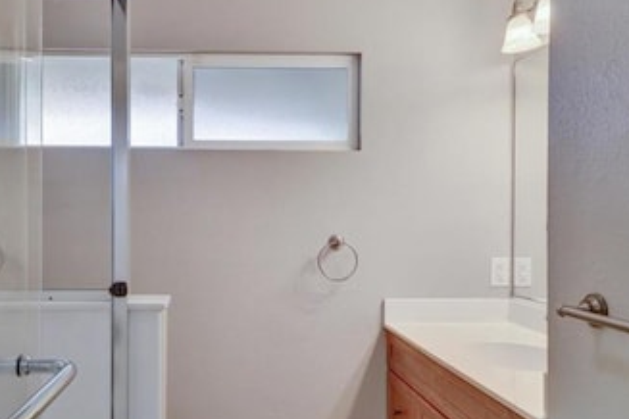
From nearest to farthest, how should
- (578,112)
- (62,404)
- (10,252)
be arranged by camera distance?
(10,252) → (578,112) → (62,404)

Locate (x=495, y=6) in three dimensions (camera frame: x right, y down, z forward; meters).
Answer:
(0.79, -0.91, 2.49)

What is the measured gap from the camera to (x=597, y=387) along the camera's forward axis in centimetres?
105

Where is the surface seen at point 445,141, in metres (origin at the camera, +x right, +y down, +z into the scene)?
(0.58, -0.30, 2.44)

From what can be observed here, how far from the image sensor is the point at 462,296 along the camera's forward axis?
241cm

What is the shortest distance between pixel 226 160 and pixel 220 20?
24.9 inches

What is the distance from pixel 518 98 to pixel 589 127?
1.42 m

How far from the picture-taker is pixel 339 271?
234 cm

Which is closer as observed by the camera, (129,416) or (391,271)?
(129,416)

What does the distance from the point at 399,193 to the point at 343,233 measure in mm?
316

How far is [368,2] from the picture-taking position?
95.3 inches

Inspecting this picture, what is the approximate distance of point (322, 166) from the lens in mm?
2358

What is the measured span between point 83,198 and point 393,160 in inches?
55.6

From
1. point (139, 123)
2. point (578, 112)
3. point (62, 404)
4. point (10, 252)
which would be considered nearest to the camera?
point (10, 252)

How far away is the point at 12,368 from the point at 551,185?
122 centimetres

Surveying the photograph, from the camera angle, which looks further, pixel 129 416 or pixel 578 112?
pixel 129 416

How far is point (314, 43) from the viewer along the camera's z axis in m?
2.38

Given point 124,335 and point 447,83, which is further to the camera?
point 447,83

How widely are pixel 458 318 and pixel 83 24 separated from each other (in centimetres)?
214

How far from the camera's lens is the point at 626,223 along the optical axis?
1015mm

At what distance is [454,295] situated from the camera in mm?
2405

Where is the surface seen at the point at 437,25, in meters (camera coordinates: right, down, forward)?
(0.54, -0.82, 2.45)

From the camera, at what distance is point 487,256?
8.01 feet
